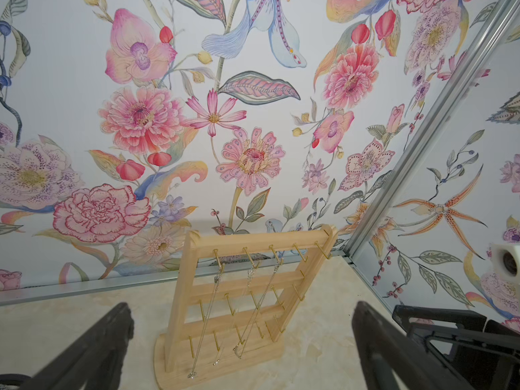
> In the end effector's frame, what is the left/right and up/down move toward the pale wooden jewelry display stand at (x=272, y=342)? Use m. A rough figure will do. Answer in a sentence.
Getting the TCP in line with the pale wooden jewelry display stand takes 0.06 m to the right and 0.38 m down.
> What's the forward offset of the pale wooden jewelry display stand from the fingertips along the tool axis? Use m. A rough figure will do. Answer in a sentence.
The pale wooden jewelry display stand lies ahead of the gripper tips, along the gripper axis, by 0.22 m.
